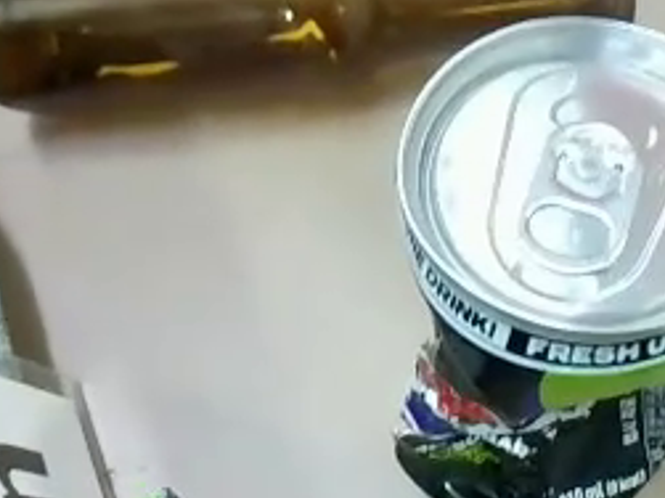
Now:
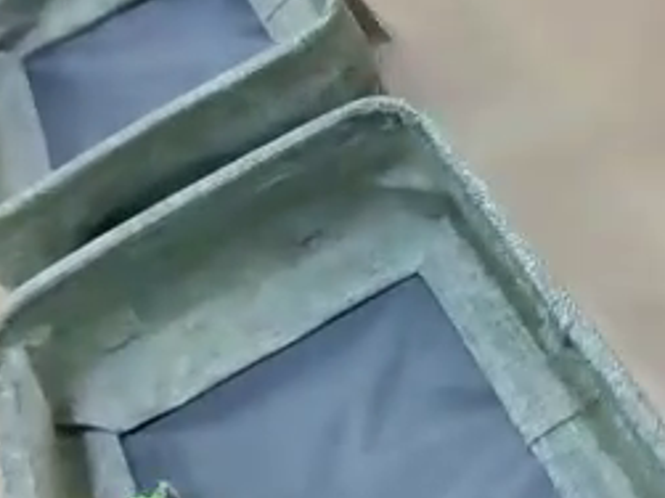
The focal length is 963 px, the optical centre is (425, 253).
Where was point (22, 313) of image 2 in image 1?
out of view
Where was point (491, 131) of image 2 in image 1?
hidden
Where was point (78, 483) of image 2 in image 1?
out of view
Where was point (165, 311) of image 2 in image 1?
out of view
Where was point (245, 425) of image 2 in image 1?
out of view
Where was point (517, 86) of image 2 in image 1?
out of view
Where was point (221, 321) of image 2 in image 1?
out of view
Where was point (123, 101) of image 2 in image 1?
out of view
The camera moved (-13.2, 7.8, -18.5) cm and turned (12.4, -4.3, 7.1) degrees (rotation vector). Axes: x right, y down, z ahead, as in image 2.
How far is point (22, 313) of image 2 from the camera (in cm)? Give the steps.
In image 1: out of view, so can't triangulate
Depth ≈ 39.5 cm
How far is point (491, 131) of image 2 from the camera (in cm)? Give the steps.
In image 1: hidden, so can't triangulate
Depth ≈ 50.4 cm
